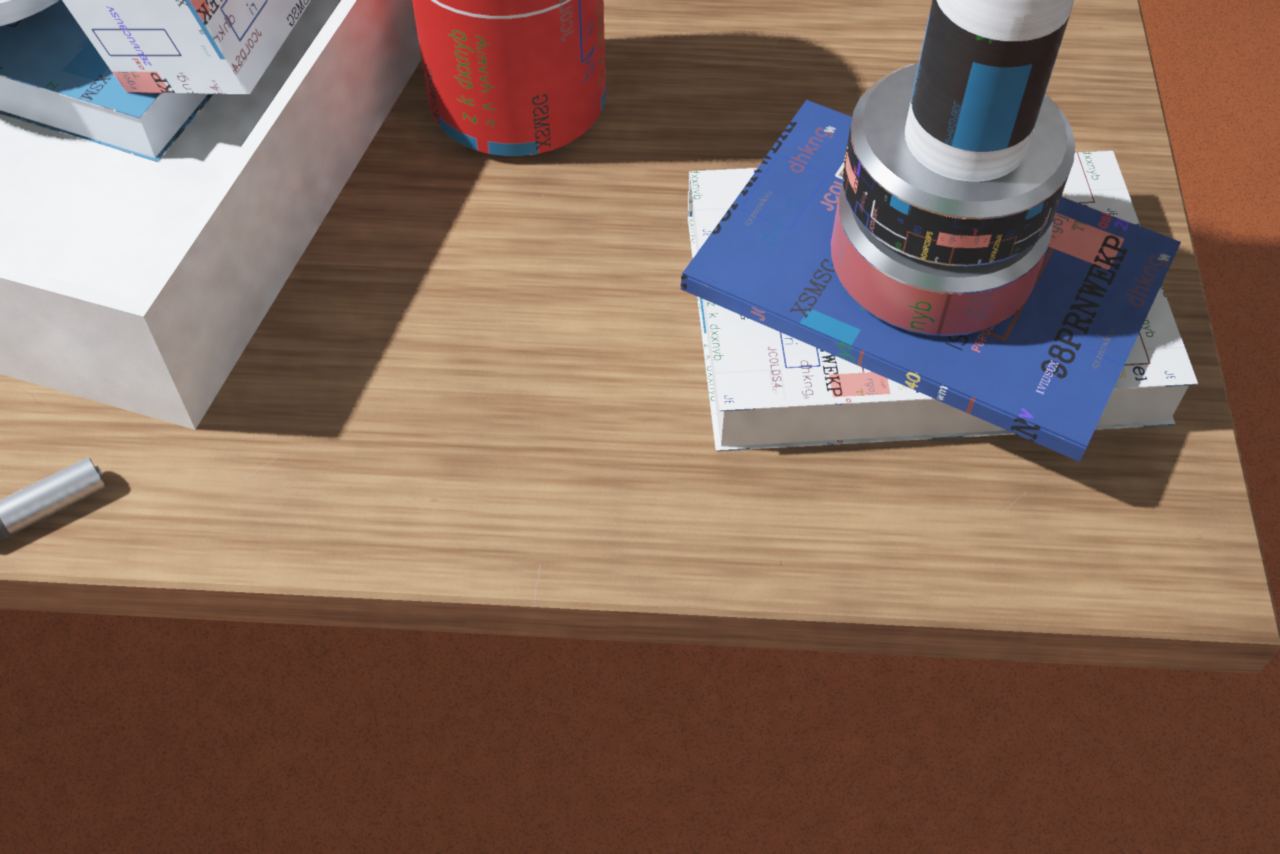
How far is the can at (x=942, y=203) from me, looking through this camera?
20.2 inches
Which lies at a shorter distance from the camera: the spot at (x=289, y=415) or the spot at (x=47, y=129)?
the spot at (x=289, y=415)
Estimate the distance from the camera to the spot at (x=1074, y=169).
24.9 inches
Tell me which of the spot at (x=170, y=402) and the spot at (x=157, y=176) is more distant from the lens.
the spot at (x=157, y=176)
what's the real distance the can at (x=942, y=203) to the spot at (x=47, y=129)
17.2 inches
